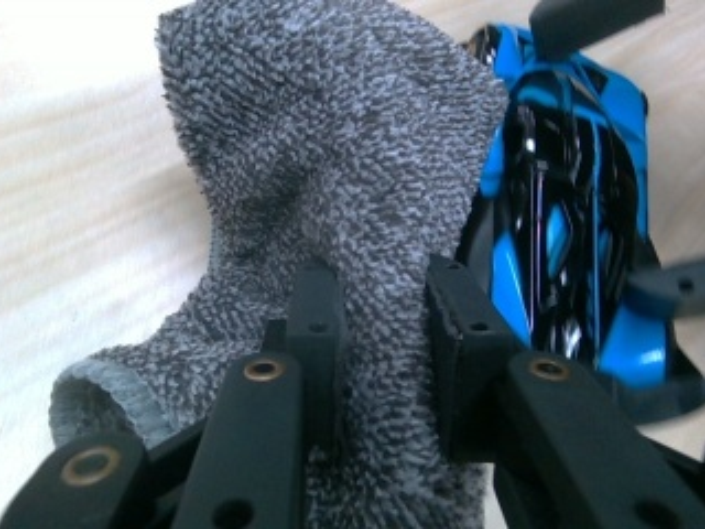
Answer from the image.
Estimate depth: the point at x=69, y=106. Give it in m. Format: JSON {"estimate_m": 0.137}
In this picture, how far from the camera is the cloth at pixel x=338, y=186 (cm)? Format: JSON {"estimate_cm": 9.2}
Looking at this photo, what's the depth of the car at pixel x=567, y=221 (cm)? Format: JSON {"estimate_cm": 13.3}
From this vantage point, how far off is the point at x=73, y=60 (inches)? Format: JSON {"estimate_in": 5.7}
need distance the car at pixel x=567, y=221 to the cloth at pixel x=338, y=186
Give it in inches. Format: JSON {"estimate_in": 2.9}
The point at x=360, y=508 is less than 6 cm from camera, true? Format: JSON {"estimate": false}
